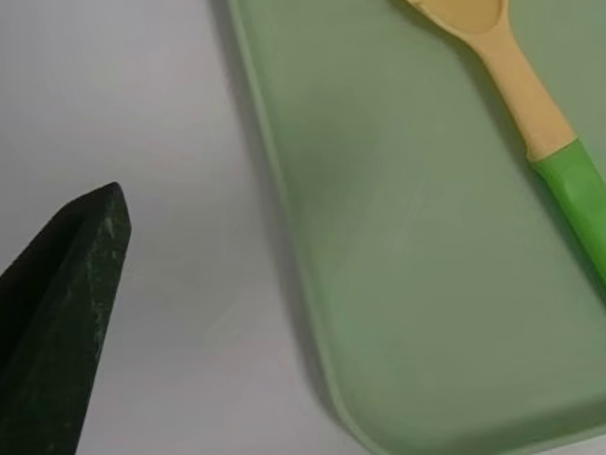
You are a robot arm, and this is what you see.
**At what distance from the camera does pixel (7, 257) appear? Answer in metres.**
The camera sees pixel (7, 257) at a depth of 0.249 m.

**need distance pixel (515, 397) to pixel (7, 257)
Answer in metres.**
A straight line from pixel (515, 397) to pixel (7, 257) would be 0.163 m long.

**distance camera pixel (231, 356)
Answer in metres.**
The depth of pixel (231, 356) is 0.245 m.

